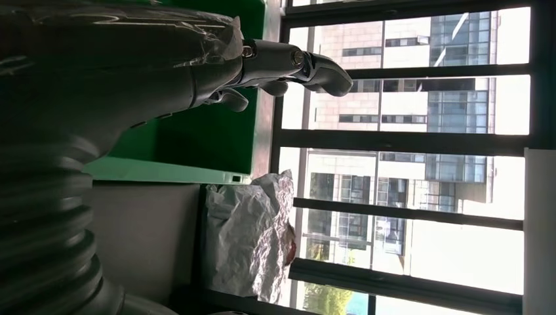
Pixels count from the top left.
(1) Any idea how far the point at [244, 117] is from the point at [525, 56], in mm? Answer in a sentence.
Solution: The vector from the point at [244, 117] to the point at [525, 56] has a length of 1653 mm.
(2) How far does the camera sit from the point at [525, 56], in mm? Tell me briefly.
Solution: The point at [525, 56] is at a depth of 1361 mm.
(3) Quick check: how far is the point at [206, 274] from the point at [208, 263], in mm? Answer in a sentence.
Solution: Measured in 3D, the distance from the point at [206, 274] to the point at [208, 263] is 14 mm.
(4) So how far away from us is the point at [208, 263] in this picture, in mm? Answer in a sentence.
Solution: In camera coordinates, the point at [208, 263] has a depth of 374 mm.
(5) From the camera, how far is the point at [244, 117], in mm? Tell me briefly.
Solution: The point at [244, 117] sits 361 mm from the camera.
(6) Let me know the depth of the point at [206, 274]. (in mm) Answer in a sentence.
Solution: The range from the camera to the point at [206, 274] is 372 mm.
